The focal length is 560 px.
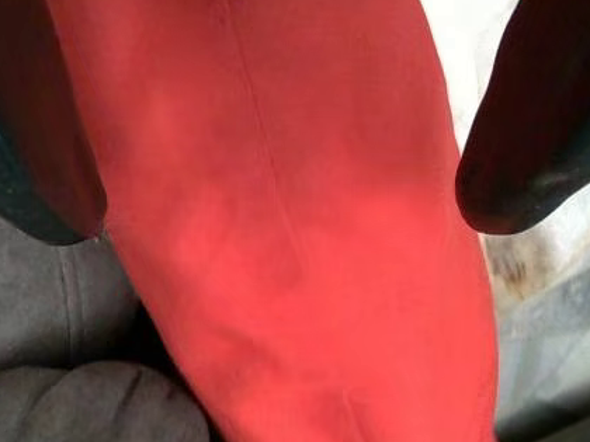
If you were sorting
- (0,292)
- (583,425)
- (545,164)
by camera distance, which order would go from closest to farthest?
1. (545,164)
2. (0,292)
3. (583,425)

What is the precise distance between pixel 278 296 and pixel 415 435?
0.060 metres

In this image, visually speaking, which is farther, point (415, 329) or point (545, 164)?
point (415, 329)

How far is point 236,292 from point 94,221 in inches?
1.97

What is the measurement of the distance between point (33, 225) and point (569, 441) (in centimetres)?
104.5

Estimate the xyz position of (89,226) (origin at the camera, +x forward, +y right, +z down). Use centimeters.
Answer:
(9.3, -3.5, 0.1)

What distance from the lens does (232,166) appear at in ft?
0.408

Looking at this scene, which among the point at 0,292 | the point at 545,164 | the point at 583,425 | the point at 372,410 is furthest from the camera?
the point at 583,425

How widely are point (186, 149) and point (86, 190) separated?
0.122ft

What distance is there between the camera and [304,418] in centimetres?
15.4

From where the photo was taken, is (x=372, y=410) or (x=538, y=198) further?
(x=372, y=410)

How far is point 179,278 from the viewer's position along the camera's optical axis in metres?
0.142

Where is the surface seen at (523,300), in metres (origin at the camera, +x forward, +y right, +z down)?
(0.919, 0.369, 0.132)

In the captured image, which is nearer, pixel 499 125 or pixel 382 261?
pixel 499 125

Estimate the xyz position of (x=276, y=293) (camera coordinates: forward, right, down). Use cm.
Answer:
(13.5, -0.5, 1.8)

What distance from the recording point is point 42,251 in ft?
0.576

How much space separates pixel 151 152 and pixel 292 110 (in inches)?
1.31

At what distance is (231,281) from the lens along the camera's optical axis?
136 millimetres

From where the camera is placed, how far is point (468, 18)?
68.3 centimetres

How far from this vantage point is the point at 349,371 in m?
0.144

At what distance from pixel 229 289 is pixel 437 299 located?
54 mm

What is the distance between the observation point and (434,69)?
13.3cm

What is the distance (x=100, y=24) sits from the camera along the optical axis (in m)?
0.115
